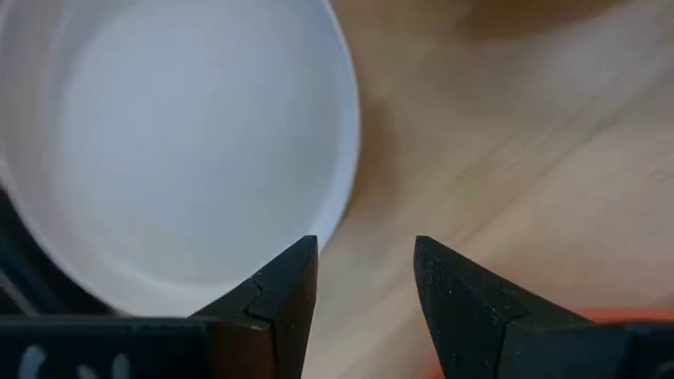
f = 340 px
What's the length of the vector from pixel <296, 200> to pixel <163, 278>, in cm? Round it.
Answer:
~9 centimeters.
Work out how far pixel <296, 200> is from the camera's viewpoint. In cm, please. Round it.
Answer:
~16 centimeters.
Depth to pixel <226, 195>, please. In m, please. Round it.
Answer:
~0.17 meters.
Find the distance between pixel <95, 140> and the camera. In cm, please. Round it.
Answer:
~18 centimeters.
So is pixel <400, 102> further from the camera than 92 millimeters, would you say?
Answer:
Yes.
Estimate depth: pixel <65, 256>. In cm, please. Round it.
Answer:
~19 centimeters.
